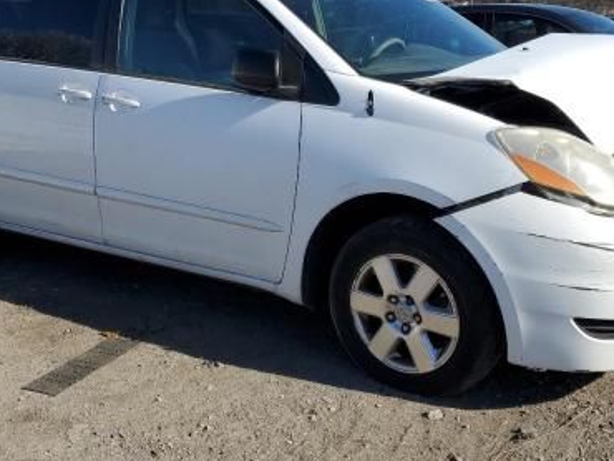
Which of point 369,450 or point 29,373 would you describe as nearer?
point 369,450

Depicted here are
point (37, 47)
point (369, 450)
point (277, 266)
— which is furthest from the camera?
point (37, 47)

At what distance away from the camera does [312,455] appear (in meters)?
3.20

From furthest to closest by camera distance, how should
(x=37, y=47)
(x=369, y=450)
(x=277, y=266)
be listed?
(x=37, y=47), (x=277, y=266), (x=369, y=450)

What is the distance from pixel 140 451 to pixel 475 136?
5.42 ft

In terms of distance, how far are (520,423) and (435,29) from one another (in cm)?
203

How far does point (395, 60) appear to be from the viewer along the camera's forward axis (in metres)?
3.94

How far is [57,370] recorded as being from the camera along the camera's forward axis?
3.91 meters

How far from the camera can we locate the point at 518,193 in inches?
126

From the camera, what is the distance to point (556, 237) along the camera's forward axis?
315 cm

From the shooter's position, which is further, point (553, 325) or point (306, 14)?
point (306, 14)

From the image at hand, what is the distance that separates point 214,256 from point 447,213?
1.19 meters

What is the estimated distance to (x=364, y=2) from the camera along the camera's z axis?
4285mm

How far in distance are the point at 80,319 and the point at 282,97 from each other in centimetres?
162

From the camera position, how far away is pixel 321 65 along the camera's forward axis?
12.1 feet

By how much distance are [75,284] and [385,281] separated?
2169 mm

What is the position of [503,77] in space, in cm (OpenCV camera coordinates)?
(76, -59, 341)

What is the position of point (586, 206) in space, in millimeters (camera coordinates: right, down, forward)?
(992, -86, 3181)

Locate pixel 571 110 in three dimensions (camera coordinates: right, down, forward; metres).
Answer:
(1.01, -0.46, 3.41)

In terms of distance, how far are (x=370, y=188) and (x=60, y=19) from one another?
2095 millimetres

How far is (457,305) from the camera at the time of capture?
3.38 meters

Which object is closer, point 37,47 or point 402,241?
point 402,241

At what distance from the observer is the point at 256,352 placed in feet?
13.4
